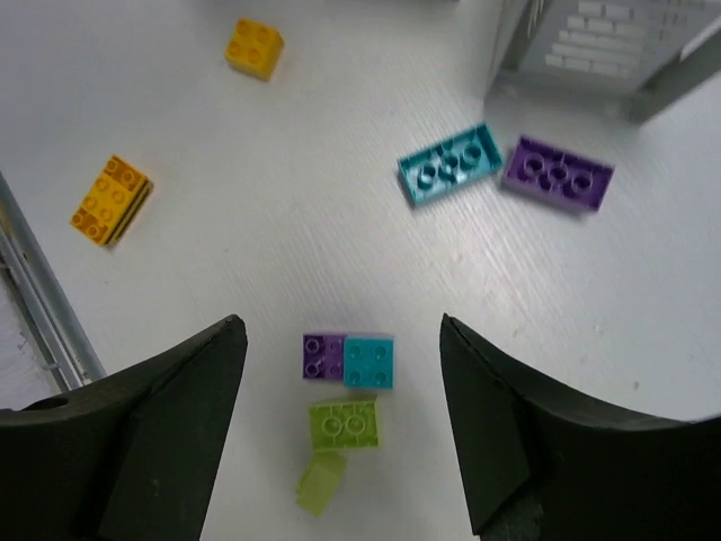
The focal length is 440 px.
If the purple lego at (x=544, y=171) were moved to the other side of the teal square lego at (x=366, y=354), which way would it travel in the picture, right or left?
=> left
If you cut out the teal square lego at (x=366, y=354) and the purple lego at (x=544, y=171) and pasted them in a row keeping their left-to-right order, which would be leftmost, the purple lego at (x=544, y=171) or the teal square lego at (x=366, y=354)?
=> the teal square lego
